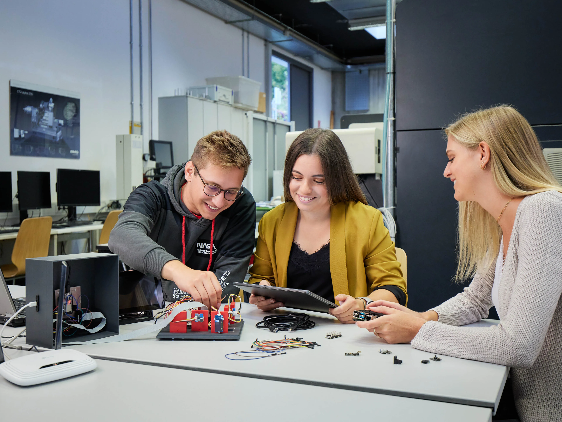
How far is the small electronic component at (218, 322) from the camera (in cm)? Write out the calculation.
Edges: (219, 312), (217, 333)
Real span ≈ 5.7 cm
Apparent span = √((219 − 217)² + (333 − 312)²) = 21 px
Focal length ≈ 470 px
Distance = focal length × real span ÷ apparent span = 470 × 5.7 ÷ 21 = 127.6 cm
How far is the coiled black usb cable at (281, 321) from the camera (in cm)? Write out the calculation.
Edges: (256, 327), (312, 320)
Real span ≈ 17.3 cm
Apparent span = √((312 − 256)² + (327 − 320)²) = 56 px
Distance = focal length × real span ÷ apparent span = 470 × 17.3 ÷ 56 = 145.2 cm
